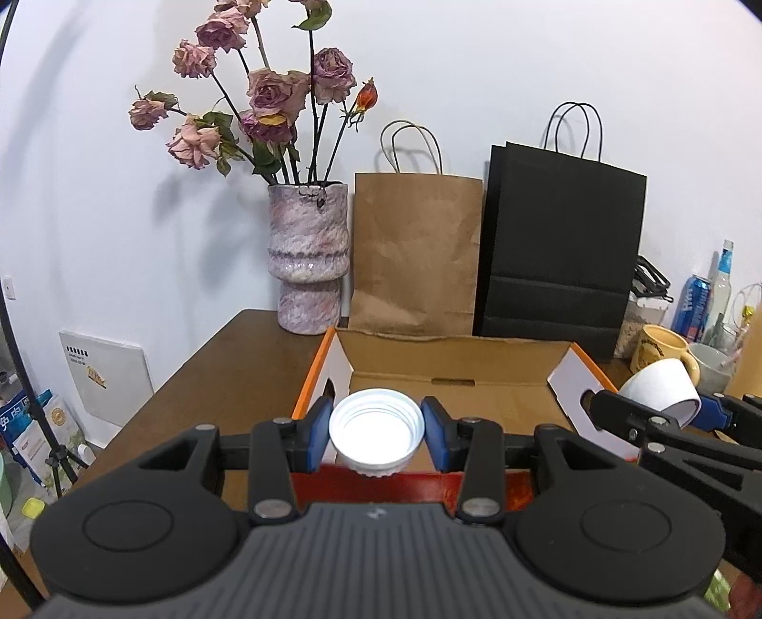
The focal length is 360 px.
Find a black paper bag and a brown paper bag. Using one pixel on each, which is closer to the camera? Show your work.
Black paper bag: pixel (562, 220), depth ≈ 46.1 cm
Brown paper bag: pixel (416, 224), depth ≈ 53.7 cm
Compare the depths: 46.1 < 53.7
Answer: black paper bag
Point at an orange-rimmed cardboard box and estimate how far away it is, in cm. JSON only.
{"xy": [517, 383], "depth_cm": 46.0}
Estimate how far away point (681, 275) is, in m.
0.560
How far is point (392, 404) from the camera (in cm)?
13.6
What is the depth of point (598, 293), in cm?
48.8
